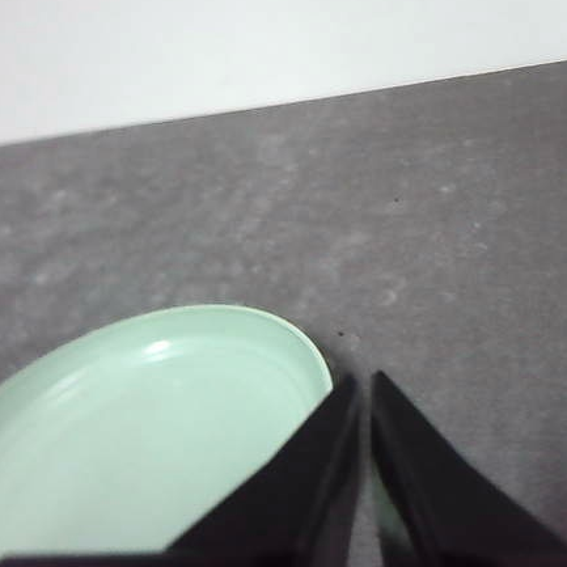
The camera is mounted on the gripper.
Prompt: am i left of the green plate located at (128, 436)
Write 1 for yes and 0 for no.
Response: 0

Prompt: How far forward, along the gripper's axis, is the green plate located at (128, 436) from the tips of the jaws? (Unit: cm) Leave out the unit.
Response: 14.1

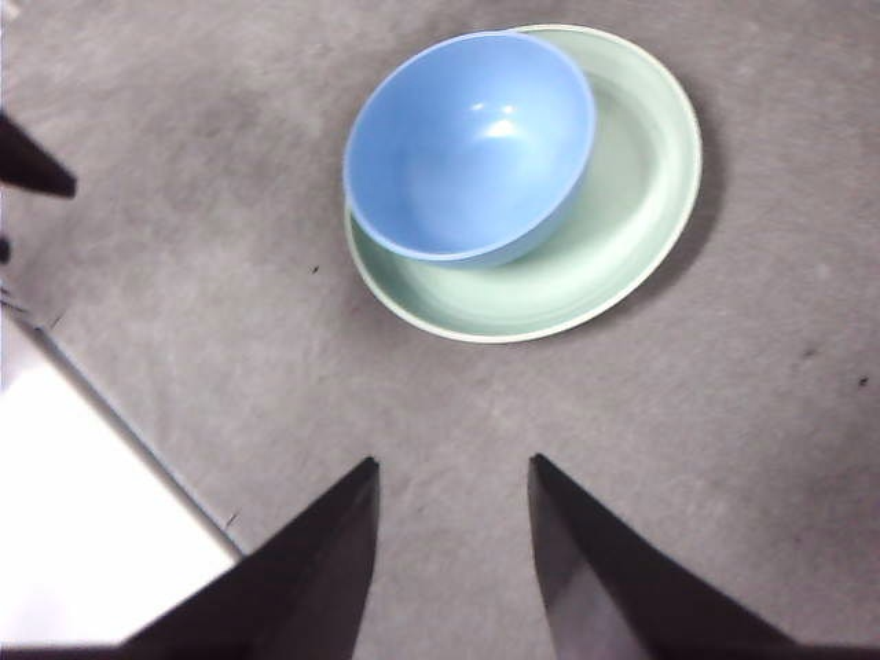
Prompt: am i left of the blue bowl located at (470, 145)
Write 1 for yes and 0 for no.
Response: 1

Prompt: How far forward, along the gripper's axis, is the blue bowl located at (470, 145) from the tips of the jaws? (Unit: cm) Leave out the unit.
Response: 28.9

